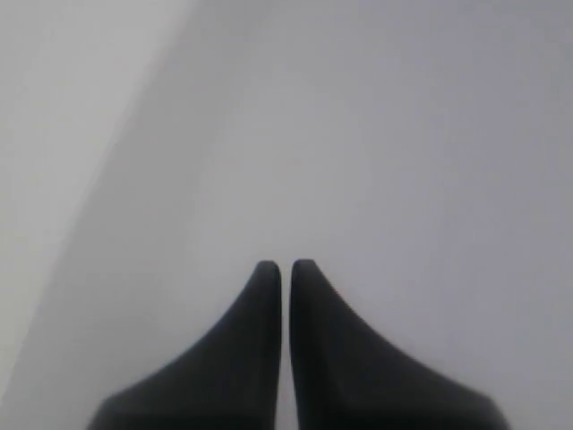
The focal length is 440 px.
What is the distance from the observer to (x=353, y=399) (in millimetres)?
55

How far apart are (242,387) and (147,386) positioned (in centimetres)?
1.2

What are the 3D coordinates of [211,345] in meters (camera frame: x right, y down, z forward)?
(-0.012, 0.025, 0.075)

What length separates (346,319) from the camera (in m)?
0.09

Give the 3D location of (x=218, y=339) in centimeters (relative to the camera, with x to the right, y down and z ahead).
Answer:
(-1.1, 2.5, 7.7)

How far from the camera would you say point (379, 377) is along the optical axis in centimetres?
6.2

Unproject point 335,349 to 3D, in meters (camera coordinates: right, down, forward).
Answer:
(0.008, 0.025, 0.072)

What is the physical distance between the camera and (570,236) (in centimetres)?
25.3

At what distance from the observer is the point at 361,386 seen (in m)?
0.06

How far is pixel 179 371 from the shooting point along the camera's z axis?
6.6 cm

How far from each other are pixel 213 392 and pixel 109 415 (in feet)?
0.04

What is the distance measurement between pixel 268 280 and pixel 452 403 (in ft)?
0.18

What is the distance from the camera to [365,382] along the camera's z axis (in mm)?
61

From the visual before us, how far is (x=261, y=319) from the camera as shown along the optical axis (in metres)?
0.08

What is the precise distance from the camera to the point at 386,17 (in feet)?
1.02
